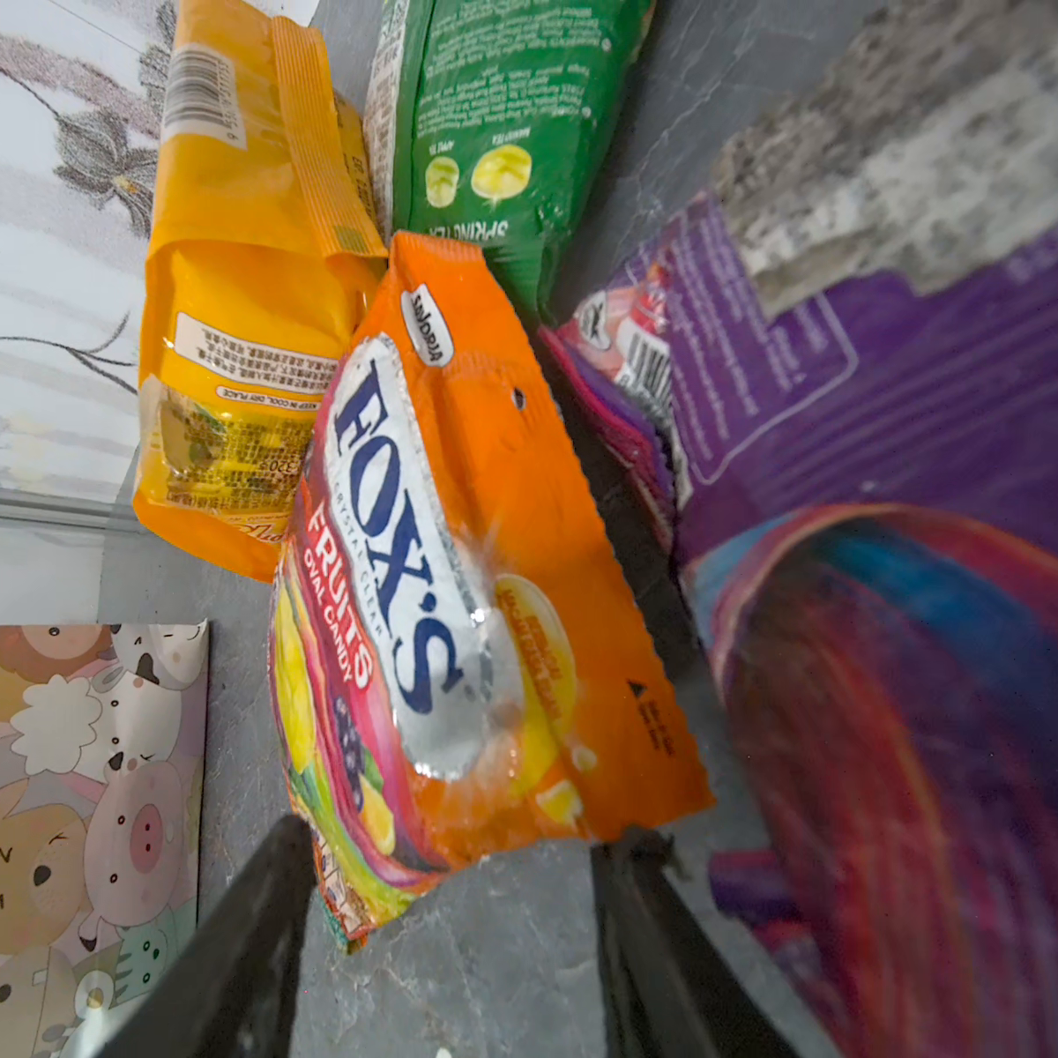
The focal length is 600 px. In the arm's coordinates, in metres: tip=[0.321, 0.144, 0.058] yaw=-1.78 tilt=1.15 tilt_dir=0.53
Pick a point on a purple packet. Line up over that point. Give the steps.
Purple packet: at (1042, 384)
Spot straight below the gripper: (467, 844)
Offset right in the image ≈ 0.077 m
Offset up in the image ≈ 0.046 m
Image right, in the arm's axes = (cos(yaw), sin(yaw)) = (cos(-1.78), sin(-1.78)) = (-0.208, -0.978)
Image up, in the arm's axes = (-sin(yaw), cos(yaw)) = (0.978, -0.208)
Move = offset right · image right + offset up · image up = 0.077 · (-0.208, -0.978) + 0.046 · (0.978, -0.208) = (0.029, -0.085) m
New position = tip + move = (0.321, 0.144) + (0.029, -0.085) = (0.350, 0.059) m
Distance to move = √(0.029² + (-0.085)²) = 0.090 m
Already lined up (within 0.02 m)? 0.090 ≥ 0.02, so no
